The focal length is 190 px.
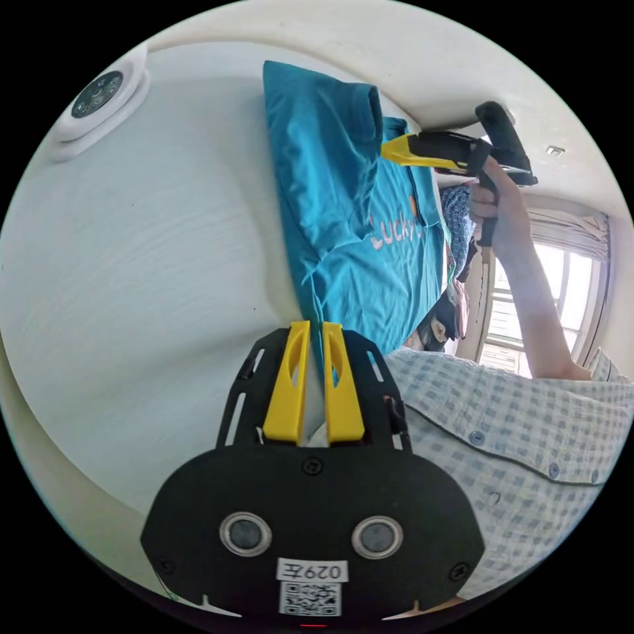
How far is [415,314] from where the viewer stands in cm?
39.0

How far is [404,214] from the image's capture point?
0.30m

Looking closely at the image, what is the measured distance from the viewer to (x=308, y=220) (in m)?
0.17

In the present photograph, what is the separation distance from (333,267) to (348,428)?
0.590 ft

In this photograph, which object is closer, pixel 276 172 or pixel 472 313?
pixel 276 172

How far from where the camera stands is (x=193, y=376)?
0.14 meters

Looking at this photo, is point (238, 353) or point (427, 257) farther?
point (427, 257)

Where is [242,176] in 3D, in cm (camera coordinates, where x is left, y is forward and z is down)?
(7.3, 13.1, -13.6)

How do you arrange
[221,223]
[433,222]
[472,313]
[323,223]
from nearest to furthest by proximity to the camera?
[221,223] < [323,223] < [433,222] < [472,313]

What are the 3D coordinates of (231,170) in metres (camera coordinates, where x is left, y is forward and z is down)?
(0.082, 0.123, -0.139)

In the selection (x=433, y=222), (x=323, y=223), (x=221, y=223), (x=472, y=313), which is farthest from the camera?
(x=472, y=313)

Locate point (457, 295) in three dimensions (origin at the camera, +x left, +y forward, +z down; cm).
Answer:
(-84.1, 95.6, -16.9)

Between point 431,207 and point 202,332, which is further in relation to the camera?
point 431,207

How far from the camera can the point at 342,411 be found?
6.8 centimetres

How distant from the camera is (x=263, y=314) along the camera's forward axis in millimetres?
173

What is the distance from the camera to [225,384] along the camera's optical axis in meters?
0.16

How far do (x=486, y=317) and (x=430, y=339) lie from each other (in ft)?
8.37

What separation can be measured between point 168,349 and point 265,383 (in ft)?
0.36

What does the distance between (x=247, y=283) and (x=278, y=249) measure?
0.05 meters

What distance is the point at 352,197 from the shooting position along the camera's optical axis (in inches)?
8.03

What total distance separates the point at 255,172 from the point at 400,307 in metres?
0.32

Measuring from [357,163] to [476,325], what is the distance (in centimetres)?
371.3

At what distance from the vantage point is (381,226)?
259mm
